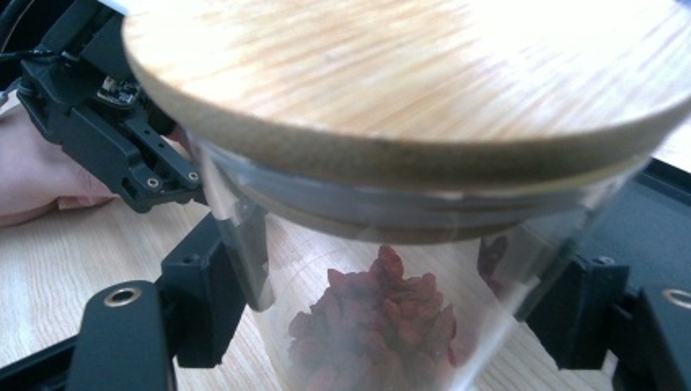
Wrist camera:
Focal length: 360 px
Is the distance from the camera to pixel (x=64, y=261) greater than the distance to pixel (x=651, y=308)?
yes

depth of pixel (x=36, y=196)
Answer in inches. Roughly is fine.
8 inches

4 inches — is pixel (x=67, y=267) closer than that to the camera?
no

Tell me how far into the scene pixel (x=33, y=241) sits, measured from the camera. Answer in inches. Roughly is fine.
9 inches

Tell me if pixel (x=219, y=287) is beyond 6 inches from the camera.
no

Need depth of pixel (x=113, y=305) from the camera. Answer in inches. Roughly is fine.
2 inches

